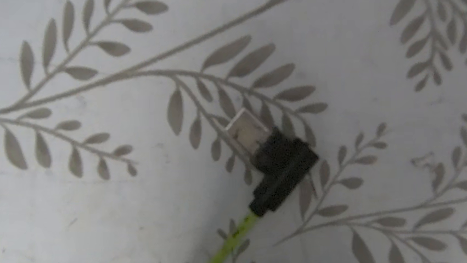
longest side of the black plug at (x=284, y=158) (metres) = 0.02
